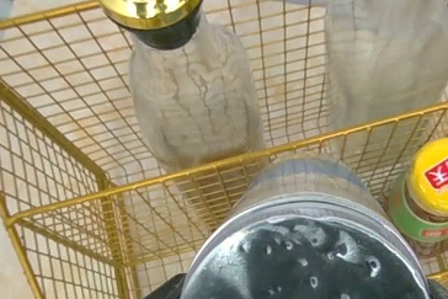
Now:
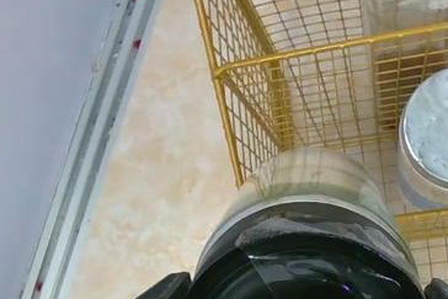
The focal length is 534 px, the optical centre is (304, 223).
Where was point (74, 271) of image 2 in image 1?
out of view
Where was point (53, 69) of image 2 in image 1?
out of view
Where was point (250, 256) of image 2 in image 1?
moved
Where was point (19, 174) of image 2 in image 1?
out of view
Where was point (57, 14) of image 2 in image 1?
out of view
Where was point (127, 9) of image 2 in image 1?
out of view
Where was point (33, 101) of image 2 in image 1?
out of view
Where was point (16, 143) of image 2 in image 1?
out of view
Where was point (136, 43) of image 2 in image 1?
out of view
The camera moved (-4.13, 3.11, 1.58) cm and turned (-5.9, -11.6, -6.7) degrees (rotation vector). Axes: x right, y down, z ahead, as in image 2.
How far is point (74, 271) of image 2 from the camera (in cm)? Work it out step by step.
In image 1: out of view, so can't triangulate
Estimated depth ≈ 47.2 cm
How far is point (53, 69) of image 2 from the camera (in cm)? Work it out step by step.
In image 1: out of view, so can't triangulate
Estimated depth ≈ 48.2 cm
